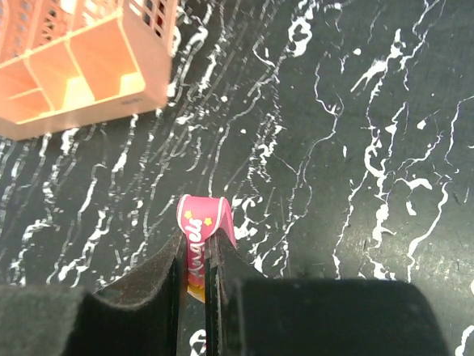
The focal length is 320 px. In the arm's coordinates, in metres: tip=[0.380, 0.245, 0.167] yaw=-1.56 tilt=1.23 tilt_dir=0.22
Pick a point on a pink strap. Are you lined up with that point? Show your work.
Pink strap: at (201, 214)
Going straight down, the gripper lands at: (291, 260)
Offset right in the image ≈ 0.016 m, after correcting for the viewing angle (in raw pixels, the point is left of the landing spot)
Offset up in the image ≈ 0.002 m
Image right, in the arm's axes = (cos(yaw), sin(yaw)) = (cos(-1.56), sin(-1.56)) = (0.011, -1.000)
Image up, in the arm's axes = (-sin(yaw), cos(yaw)) = (1.000, 0.011)
Move = offset right × image right + offset up × image up = 0.016 × (0.011, -1.000) + 0.002 × (1.000, 0.011) = (0.002, -0.016) m
Target = tip + move = (0.380, 0.245) + (0.002, -0.016) = (0.382, 0.229) m
Length of the move = √(0.002² + (-0.016)²) = 0.016 m
Lined up (within 0.02 m)? 0.016 < 0.02, so yes
